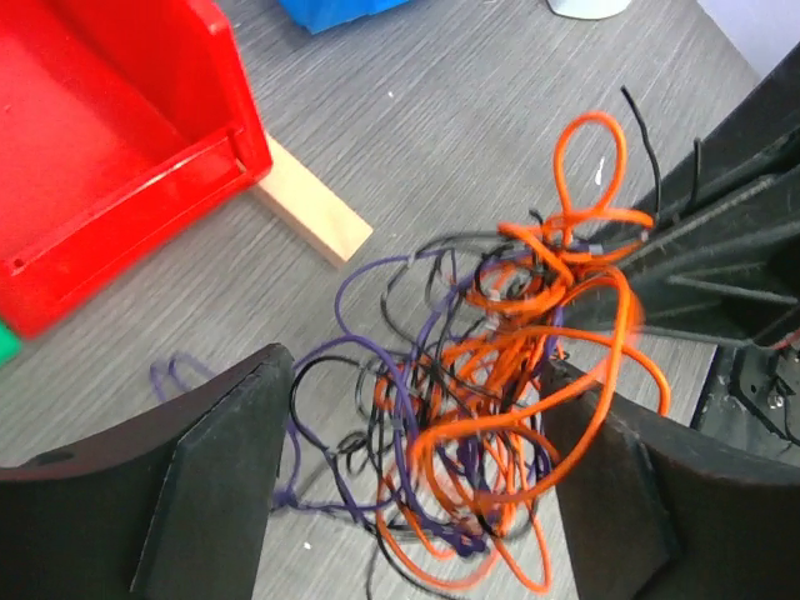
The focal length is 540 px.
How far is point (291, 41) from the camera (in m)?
0.302
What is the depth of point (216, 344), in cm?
24.1
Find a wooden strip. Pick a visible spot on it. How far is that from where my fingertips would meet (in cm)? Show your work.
Where the fingertips would meet: pixel (414, 368), depth: about 14.9 cm
Wooden strip: pixel (315, 213), depth: about 26.5 cm
Ahead = object depth - fingertip depth = 26.5 - 14.9 = 11.6 cm
Right of the fingertips: about -5.1 cm
Down from the fingertips: about -6.2 cm
Straight-line distance = sqrt(ahead^2 + right^2 + down^2) = sqrt(11.6^2 + (-5.1)^2 + (-6.2)^2) = 14.1 cm
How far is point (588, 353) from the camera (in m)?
0.338
